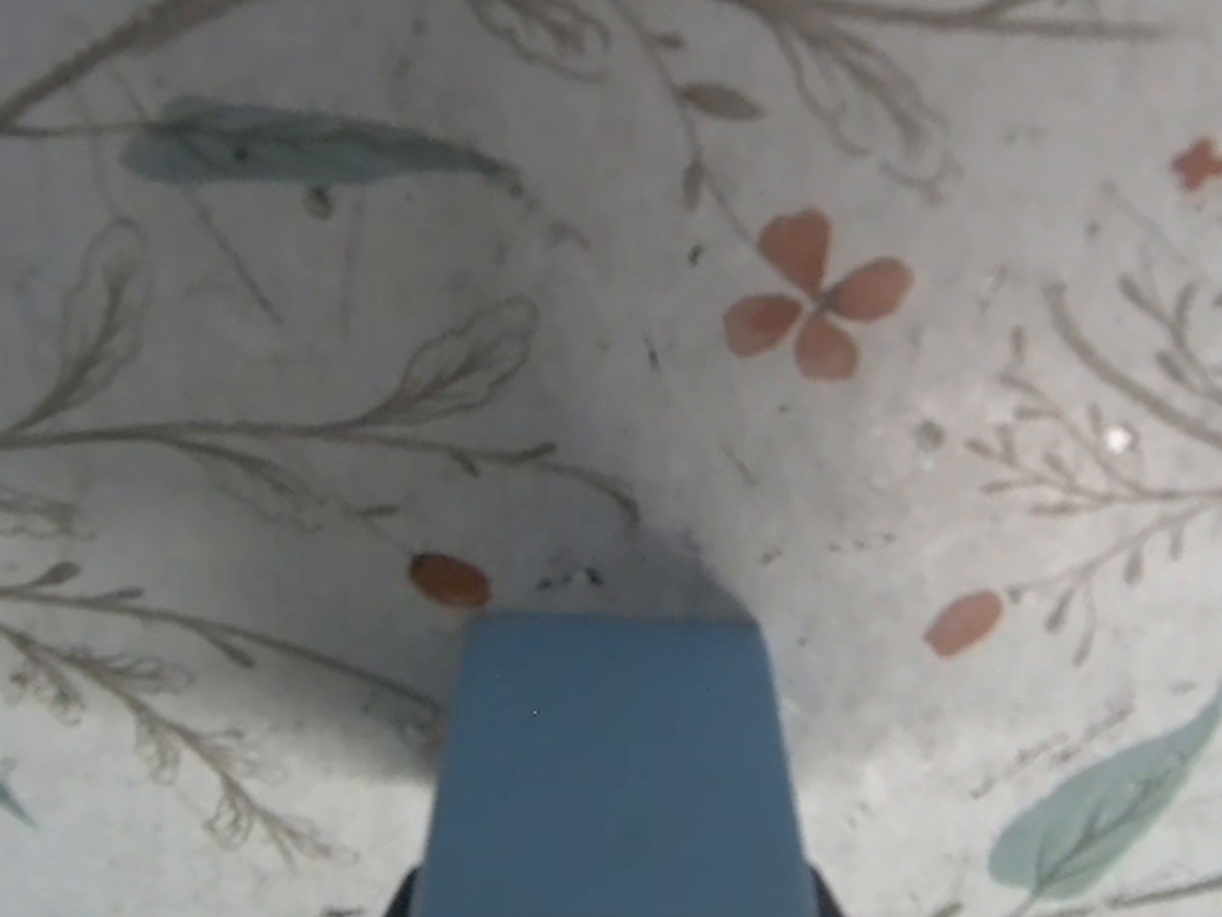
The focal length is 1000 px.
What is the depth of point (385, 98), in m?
0.08
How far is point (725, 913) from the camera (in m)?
0.07
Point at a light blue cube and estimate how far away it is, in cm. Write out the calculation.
Location: (610, 911)
Edges: (415, 891), (815, 901)
Apparent size = √((815 − 415)² + (901 − 891)²) = 400 px
Actual size ≈ 3.0 cm
Depth = focal length × actual size ÷ apparent size = 1000 × 3.0 ÷ 400 = 7.5 cm
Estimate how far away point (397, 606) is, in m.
0.10
